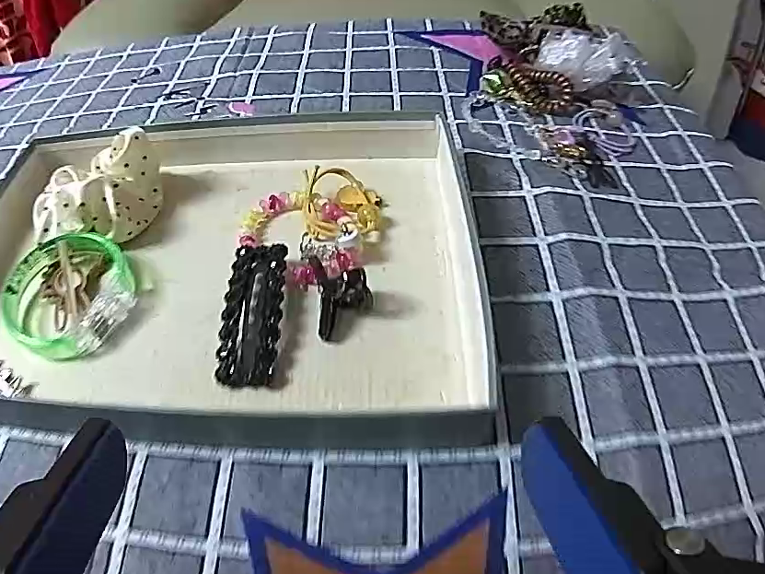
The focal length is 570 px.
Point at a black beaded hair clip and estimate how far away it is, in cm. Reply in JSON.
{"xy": [257, 275], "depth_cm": 28.2}
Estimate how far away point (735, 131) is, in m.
1.294
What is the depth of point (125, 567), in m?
0.199
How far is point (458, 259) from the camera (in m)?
0.295
